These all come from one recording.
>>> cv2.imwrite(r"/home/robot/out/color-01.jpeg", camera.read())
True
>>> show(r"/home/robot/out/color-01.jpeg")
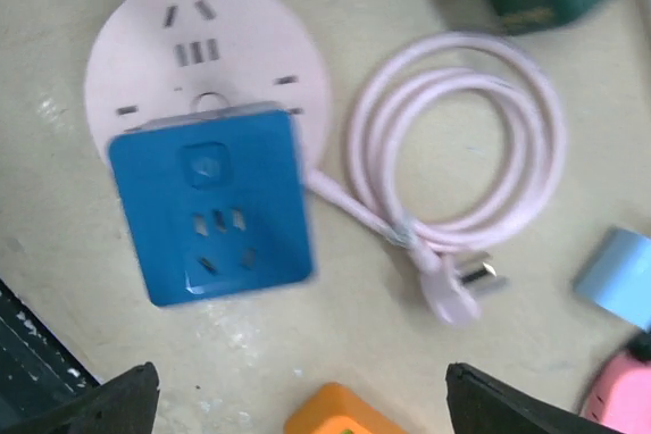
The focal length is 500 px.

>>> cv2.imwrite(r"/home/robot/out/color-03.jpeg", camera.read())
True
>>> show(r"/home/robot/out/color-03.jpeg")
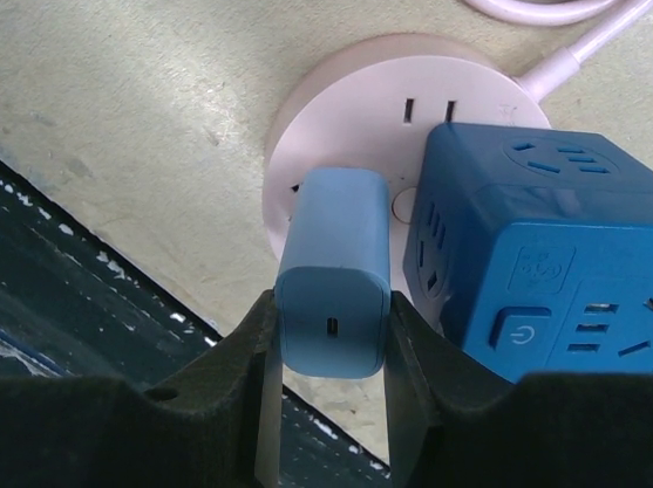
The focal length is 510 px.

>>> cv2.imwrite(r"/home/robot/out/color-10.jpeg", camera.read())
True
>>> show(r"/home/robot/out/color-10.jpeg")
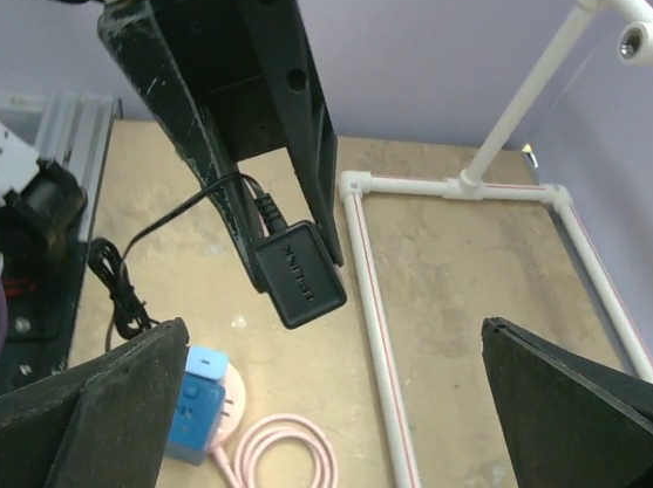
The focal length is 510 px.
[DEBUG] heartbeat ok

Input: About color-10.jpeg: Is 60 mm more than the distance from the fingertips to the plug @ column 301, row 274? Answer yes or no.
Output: yes
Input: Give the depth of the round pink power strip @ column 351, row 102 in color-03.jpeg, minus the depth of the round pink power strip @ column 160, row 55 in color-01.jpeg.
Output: -42 mm
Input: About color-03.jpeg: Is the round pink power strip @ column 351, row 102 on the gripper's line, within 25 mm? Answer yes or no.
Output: no
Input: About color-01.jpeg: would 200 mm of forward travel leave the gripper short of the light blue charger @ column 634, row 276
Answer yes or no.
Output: no
